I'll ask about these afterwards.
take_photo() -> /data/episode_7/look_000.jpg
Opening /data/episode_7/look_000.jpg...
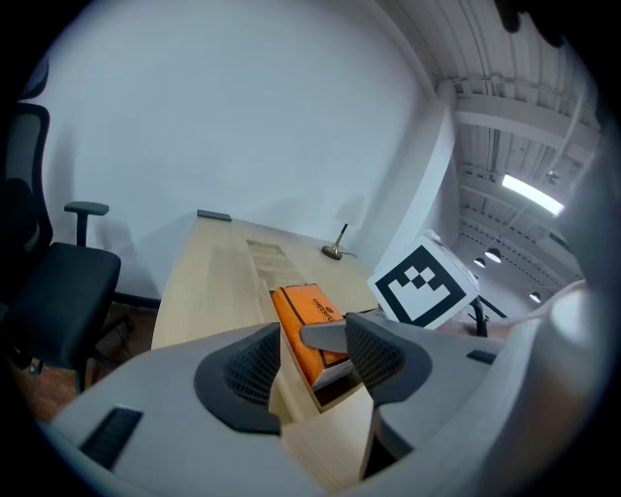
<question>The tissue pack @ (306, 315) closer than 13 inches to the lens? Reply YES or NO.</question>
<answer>YES</answer>
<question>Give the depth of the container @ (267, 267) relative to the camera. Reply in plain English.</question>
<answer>Somewhere near 13 inches.</answer>
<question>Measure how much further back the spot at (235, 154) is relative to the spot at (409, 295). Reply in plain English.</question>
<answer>18 inches more distance.</answer>
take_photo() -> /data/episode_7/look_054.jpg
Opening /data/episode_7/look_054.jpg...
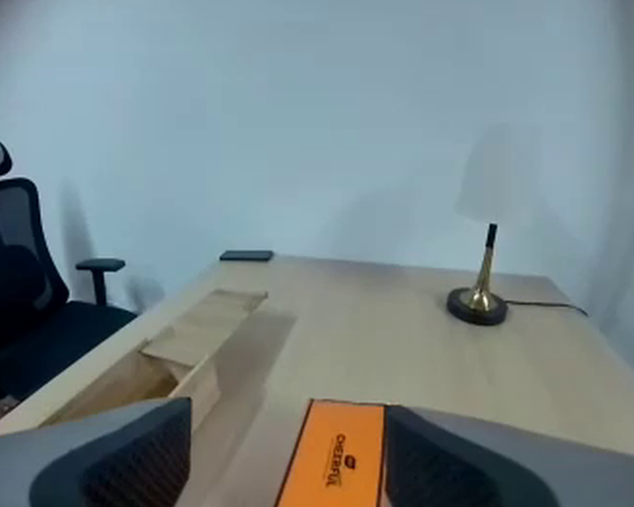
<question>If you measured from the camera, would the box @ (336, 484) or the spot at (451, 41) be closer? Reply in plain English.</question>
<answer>The box @ (336, 484) is closer.</answer>
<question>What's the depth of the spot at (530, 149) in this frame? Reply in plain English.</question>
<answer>19 inches from the camera.</answer>
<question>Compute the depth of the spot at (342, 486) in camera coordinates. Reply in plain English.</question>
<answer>Approximately 8 inches.</answer>
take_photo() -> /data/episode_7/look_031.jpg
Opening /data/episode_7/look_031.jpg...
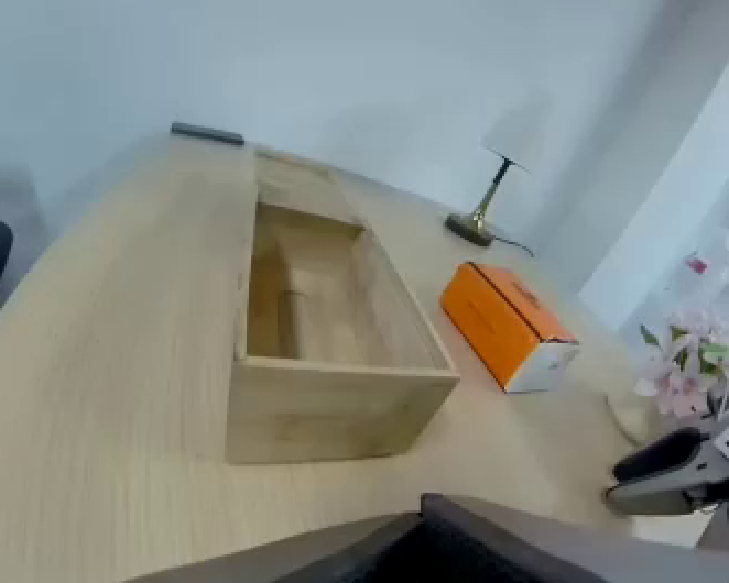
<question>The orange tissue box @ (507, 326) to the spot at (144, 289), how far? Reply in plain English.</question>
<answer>About 13 inches apart.</answer>
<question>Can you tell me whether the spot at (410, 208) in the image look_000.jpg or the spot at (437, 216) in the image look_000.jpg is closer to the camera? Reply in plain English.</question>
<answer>Pretty sure it's the spot at (410, 208) in the image look_000.jpg.</answer>
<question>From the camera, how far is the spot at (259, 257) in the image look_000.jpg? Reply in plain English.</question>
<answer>Maybe 14 inches.</answer>
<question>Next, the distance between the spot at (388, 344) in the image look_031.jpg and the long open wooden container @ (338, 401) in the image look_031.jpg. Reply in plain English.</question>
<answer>Straight line: 4 inches.</answer>
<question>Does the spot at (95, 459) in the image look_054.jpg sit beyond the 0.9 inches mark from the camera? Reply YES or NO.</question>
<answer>YES</answer>
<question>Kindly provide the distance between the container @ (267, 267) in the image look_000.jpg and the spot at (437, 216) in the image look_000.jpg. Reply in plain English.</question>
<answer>Looks like 122 inches.</answer>
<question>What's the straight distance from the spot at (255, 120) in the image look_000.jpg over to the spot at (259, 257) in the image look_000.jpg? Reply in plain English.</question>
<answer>The distance is about 26 inches.</answer>
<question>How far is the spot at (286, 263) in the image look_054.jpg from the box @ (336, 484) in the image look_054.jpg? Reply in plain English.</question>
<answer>They're about 27 inches apart.</answer>
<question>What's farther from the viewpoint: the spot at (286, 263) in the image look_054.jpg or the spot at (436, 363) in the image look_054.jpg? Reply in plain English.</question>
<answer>The farther one is the spot at (286, 263) in the image look_054.jpg.</answer>
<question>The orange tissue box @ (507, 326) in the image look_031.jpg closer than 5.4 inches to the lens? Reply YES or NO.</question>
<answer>NO</answer>
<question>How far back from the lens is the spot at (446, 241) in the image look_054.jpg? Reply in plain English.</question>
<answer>Close to 31 inches.</answer>
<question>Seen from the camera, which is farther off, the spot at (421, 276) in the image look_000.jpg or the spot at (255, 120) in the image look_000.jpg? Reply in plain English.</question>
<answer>The spot at (255, 120) in the image look_000.jpg, by depth.</answer>
